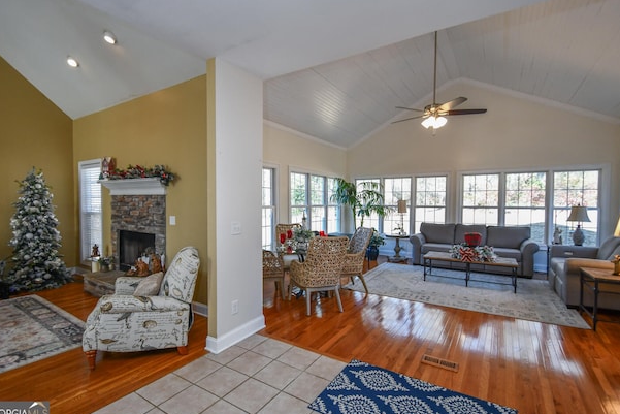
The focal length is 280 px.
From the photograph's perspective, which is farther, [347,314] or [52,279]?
[52,279]

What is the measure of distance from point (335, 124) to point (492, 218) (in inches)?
164

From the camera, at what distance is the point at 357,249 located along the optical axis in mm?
4474

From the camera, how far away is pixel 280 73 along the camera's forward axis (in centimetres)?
313

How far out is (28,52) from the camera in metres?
4.36

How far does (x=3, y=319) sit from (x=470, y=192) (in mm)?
8273

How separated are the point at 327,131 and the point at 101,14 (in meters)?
4.44

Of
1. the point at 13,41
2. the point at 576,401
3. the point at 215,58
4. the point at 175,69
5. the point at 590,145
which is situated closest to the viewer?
the point at 576,401

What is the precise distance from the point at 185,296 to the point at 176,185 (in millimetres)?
1644

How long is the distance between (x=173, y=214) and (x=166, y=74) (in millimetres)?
1811

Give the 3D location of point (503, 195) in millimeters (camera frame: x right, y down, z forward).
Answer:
(4311, -253, 6196)

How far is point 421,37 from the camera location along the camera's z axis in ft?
14.8

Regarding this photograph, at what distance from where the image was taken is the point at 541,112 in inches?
222

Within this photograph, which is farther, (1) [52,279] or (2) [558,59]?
(1) [52,279]

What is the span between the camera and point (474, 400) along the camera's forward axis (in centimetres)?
205

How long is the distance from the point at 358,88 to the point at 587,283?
4552 millimetres

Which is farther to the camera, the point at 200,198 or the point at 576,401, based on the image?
the point at 200,198

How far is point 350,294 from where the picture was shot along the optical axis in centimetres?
440

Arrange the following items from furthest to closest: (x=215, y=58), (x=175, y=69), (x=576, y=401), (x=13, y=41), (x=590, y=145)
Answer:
(x=590, y=145) > (x=13, y=41) > (x=175, y=69) > (x=215, y=58) > (x=576, y=401)

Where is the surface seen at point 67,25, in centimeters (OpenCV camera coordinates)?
(-309, -232, 359)

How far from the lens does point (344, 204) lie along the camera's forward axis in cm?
800

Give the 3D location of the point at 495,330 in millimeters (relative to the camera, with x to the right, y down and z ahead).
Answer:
(2078, 1385, 3143)

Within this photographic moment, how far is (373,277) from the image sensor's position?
17.4ft
